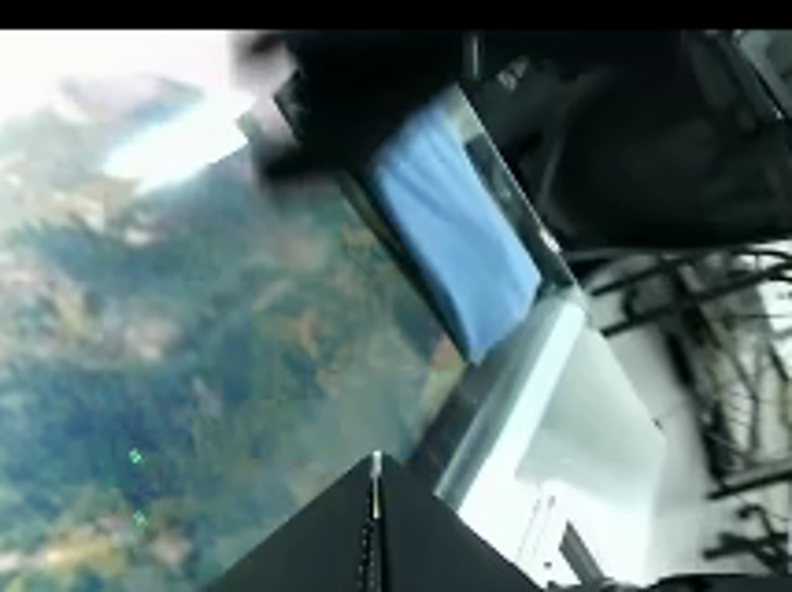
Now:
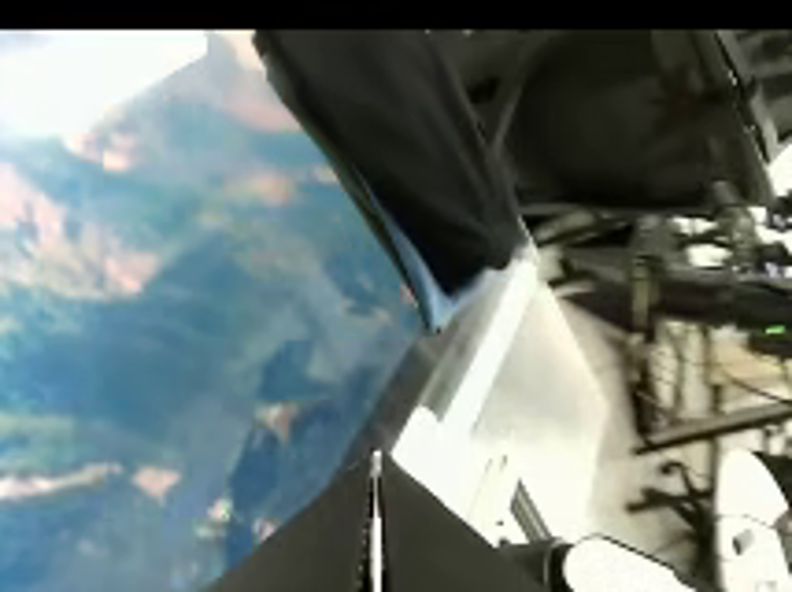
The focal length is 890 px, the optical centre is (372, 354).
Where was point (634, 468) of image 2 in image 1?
[710, 513]
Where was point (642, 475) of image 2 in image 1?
[718, 520]
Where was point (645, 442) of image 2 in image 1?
[721, 485]
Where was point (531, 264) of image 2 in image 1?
[575, 305]
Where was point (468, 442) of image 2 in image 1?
[513, 482]
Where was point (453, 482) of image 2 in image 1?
[500, 529]
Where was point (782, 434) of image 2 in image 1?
out of view
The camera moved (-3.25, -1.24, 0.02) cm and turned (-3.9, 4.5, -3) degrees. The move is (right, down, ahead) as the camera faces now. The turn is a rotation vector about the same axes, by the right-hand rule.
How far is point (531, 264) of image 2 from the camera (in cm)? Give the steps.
Match in image 1: (575, 305)
Lens distortion: small
With the camera's turn undone = (575, 305) rotated by (3.9, -4.5, 3) degrees = (507, 254)
Disparity in x = 507 − 531 = -24 px
Pixels from centre = 507 − 372 = 135 px
Depth = (focal length × move right − pixels from centre × move ahead) ÷ disparity = (890 × (-3.25) − 135 × 0.02) ÷ (-24) = (-2892.5 − 2.7) ÷ (-24) = -2895.2 ÷ (-24) = 120.6 cm
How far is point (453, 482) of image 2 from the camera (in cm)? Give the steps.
Match in image 1: (500, 529)
Lens distortion: small
With the camera's turn undone = (500, 529) rotated by (3.9, -4.5, 3) degrees = (421, 470)
Disparity in x = 421 − 453 = -32 px
Pixels from centre = 421 − 372 = 49 px
Depth = (focal length × move right − pixels from centre × move ahead) ÷ disparity = (890 × (-3.25) − 49 × 0.02) ÷ (-32) = (-2892.5 − 0.98) ÷ (-32) = -2893.48 ÷ (-32) = 90.4 cm
